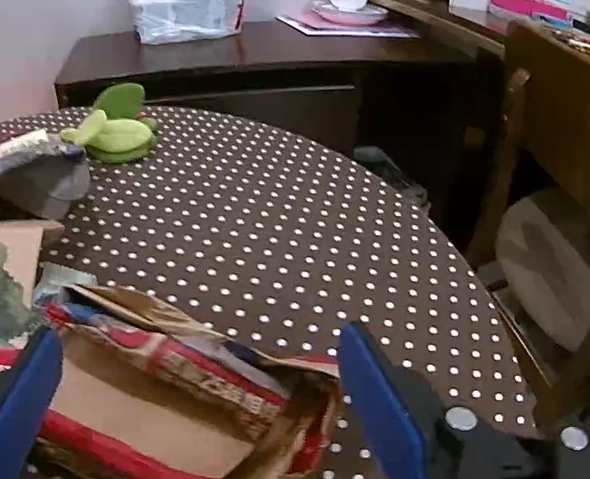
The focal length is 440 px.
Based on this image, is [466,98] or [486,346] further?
[466,98]

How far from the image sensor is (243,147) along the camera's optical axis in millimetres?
336

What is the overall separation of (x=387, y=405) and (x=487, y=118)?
106.5 centimetres

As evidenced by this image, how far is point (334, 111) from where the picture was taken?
32.55 inches

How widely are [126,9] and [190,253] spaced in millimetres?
975

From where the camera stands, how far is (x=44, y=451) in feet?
0.39

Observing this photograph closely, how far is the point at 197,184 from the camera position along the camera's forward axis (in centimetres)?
29.1

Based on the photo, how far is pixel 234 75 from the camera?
0.74 meters

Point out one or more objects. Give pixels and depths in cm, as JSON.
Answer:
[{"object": "round table", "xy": [265, 226], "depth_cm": 25.9}, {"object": "crumpled brown-and-red paper bag", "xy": [166, 416], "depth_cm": 12.5}, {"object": "dark sideboard", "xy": [230, 63], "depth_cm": 72.4}]

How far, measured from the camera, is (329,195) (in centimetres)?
29.0

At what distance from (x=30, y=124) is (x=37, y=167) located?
0.693 feet

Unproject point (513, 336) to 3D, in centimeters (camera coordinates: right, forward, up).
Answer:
(40.2, 70.4, -17.3)

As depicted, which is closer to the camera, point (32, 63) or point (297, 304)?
point (297, 304)

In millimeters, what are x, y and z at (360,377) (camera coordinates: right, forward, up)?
(17, 101, -33)

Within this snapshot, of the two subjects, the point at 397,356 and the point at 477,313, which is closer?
the point at 397,356

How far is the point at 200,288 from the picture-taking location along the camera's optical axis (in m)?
0.22

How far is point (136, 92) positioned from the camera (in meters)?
0.33

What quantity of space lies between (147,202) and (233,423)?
0.18 meters
